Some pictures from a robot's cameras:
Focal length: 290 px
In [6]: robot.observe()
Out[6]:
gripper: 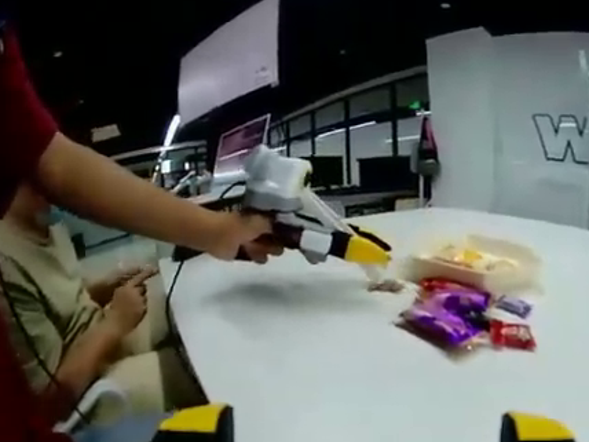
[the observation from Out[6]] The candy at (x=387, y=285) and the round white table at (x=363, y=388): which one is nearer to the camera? The round white table.
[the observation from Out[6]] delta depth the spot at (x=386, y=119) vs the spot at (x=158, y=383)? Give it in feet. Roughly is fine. Roughly 10 ft.
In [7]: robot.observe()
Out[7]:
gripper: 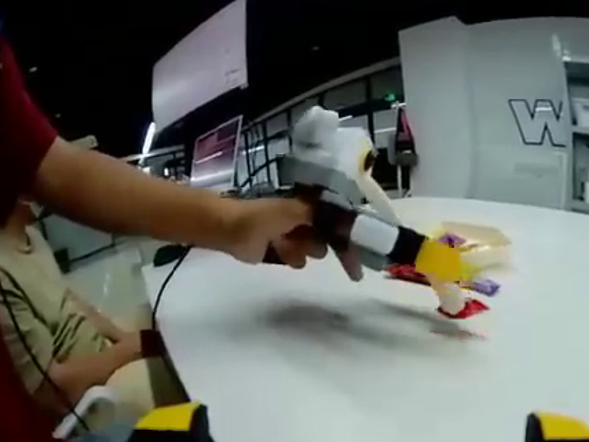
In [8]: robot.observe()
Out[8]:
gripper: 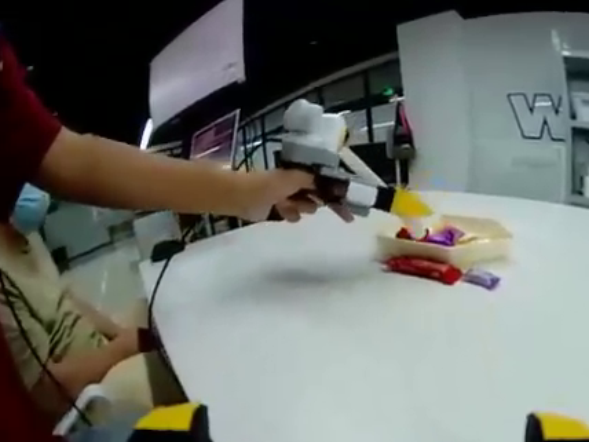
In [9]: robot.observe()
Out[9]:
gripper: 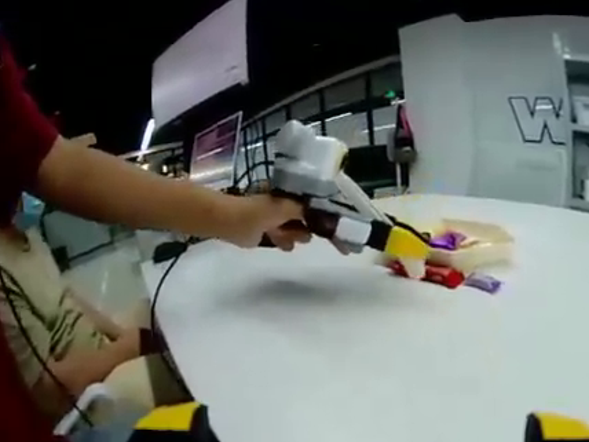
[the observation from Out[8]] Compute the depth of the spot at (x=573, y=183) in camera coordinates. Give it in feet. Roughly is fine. Roughly 5 ft.
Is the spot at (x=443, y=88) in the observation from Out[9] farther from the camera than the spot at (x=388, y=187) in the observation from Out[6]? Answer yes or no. No.
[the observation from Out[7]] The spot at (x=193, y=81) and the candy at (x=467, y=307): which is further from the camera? The spot at (x=193, y=81).
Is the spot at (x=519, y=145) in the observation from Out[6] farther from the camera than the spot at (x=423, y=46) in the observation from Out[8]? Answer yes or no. No.
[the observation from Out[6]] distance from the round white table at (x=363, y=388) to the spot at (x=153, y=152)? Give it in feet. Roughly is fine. Roughly 19 ft.
